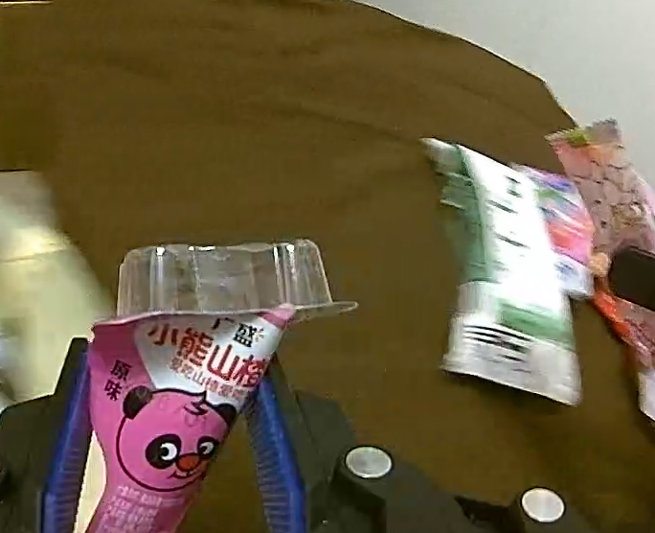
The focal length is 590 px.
1. checking depth order, the spot at (349, 370) or the spot at (421, 318) nearer the camera?
1. the spot at (349, 370)
2. the spot at (421, 318)
1. the spot at (349, 370)
2. how far away is the spot at (89, 196) from the camera in this shot
1. 0.24 m
2. 0.14 m
1. 0.24 m
3. Taking 0.2 m as the threshold, is the spot at (64, 384) beyond it from the camera?
1. No
2. Yes
1. No
4. Report the depth value at the spot at (33, 87).
1. 0.30 m
2. 0.06 m
3. 0.18 m
4. 0.10 m
1. 0.30 m
5. distance from camera to the spot at (505, 441)?
1. 0.17 m
2. 0.27 m
2. 0.27 m
